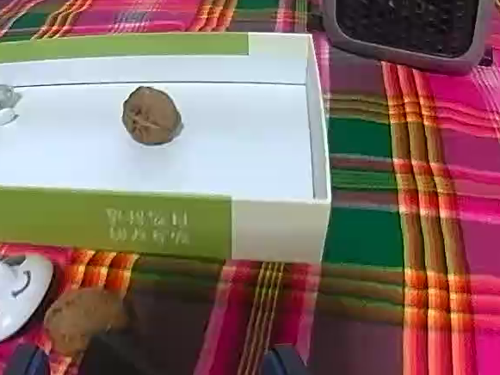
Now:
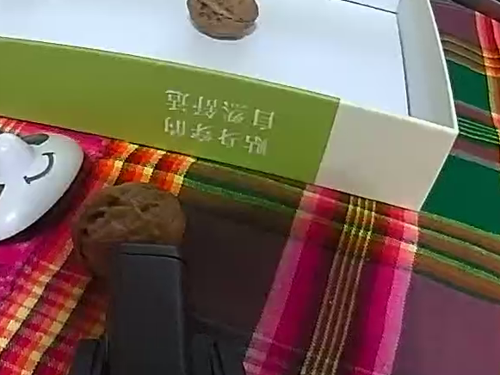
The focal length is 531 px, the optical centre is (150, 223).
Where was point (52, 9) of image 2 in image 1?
[14, 139]
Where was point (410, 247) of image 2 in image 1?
[312, 294]
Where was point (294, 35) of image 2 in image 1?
[214, 131]
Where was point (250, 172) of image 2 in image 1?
[181, 258]
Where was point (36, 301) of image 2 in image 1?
out of view
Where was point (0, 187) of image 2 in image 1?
out of view
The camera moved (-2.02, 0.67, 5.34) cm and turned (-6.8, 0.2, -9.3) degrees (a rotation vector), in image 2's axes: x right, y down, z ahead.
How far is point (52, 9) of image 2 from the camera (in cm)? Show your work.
Same point in image 1: (14, 139)
Lens distortion: too large to triangulate
Depth by eye: about 23.9 cm
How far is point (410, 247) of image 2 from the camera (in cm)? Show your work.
Same point in image 1: (312, 294)
Lens distortion: too large to triangulate
Depth by eye: about 14.9 cm
